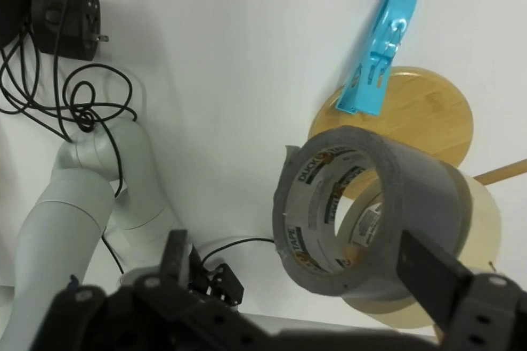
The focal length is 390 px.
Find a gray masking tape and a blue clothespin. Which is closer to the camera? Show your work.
Gray masking tape: at (423, 197), depth ≈ 20.3 cm
Blue clothespin: at (362, 96), depth ≈ 35.1 cm
Comparison: 20.3 < 35.1
Answer: gray masking tape
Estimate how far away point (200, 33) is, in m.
0.409
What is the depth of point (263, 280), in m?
0.604
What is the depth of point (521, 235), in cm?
47.6
